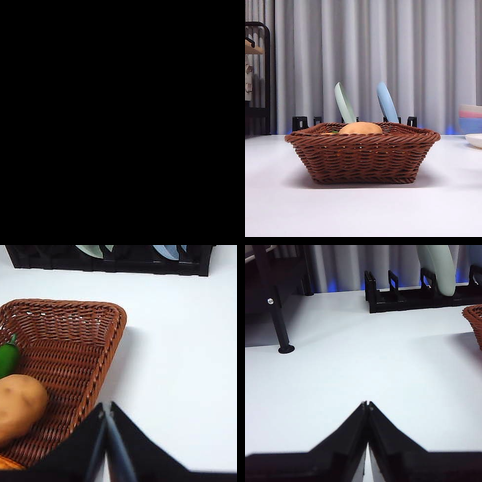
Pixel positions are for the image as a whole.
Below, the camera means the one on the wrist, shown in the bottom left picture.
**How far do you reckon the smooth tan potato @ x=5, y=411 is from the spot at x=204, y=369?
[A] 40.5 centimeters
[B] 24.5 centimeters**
[B] 24.5 centimeters

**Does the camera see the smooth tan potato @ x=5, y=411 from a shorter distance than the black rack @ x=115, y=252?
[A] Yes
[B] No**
[A] Yes

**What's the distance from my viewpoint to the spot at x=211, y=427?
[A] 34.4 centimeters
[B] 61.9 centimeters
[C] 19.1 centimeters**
[A] 34.4 centimeters

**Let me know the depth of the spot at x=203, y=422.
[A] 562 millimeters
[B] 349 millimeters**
[B] 349 millimeters

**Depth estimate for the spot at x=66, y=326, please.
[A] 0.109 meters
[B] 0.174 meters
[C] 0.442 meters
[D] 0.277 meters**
[C] 0.442 meters

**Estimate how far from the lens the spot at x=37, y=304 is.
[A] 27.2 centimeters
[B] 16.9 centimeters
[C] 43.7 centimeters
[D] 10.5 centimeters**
[C] 43.7 centimeters

